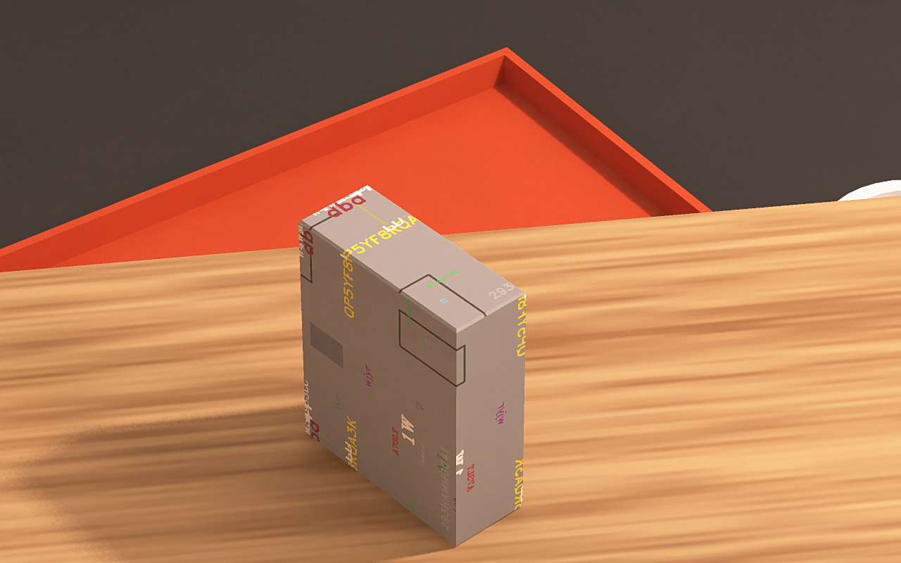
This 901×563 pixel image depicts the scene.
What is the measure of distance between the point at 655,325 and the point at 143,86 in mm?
589

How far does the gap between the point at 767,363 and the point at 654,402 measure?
0.044 meters

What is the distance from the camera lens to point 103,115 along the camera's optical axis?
1.656 m

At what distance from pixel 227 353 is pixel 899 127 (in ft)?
1.982

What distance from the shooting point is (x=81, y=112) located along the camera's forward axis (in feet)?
5.440

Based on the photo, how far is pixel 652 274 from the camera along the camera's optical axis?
116.4 centimetres

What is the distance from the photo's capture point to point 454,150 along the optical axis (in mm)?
1628

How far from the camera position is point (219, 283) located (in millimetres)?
1160

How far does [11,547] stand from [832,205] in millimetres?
326

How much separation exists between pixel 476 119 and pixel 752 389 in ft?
1.812

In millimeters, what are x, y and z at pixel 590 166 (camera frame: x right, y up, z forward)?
(68, 55, 1618)

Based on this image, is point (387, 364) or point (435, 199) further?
point (435, 199)

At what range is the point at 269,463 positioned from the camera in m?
1.087

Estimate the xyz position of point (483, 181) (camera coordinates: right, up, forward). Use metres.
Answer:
(0.016, 0.048, 1.609)

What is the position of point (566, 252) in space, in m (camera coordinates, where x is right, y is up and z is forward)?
(0.041, 0.010, 1.173)

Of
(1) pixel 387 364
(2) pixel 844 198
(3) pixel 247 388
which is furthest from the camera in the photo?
(2) pixel 844 198

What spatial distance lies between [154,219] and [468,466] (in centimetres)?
56.7

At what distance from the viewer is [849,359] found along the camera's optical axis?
112.8cm

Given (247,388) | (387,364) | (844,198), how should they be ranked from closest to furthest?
(387,364), (247,388), (844,198)

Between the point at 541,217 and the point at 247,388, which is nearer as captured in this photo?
the point at 247,388

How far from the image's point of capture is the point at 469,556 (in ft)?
3.453

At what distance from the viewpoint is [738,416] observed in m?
1.105
